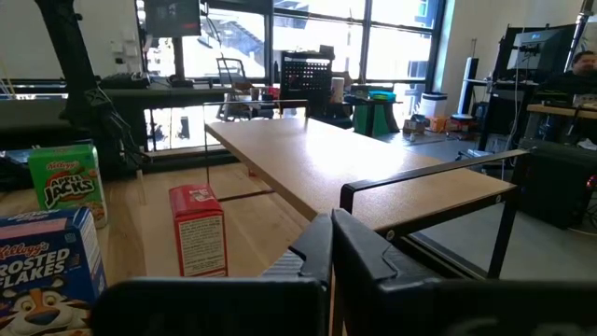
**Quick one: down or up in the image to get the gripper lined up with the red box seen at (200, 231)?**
Down

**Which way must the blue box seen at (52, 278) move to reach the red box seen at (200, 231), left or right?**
Right

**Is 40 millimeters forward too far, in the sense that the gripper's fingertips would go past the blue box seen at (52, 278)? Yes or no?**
No

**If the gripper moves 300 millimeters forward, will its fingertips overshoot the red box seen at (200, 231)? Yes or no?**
Yes

